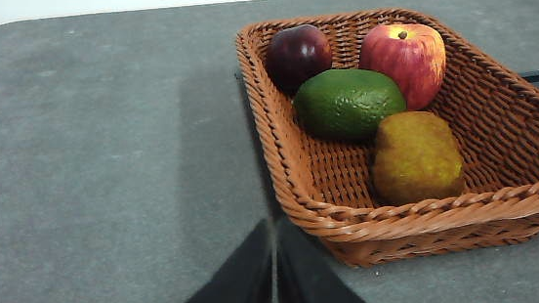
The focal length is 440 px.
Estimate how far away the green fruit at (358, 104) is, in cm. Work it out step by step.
Actual size ≈ 8.3 cm
Endpoints: (294, 104), (405, 104)
Size in the image = 405 − 294 = 111 px
Depth = focal length × actual size / size in the image = 440 × 8.3 / 111 = 32.9 cm
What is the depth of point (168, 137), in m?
0.38
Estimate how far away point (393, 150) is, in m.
0.27
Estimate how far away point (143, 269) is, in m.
0.27
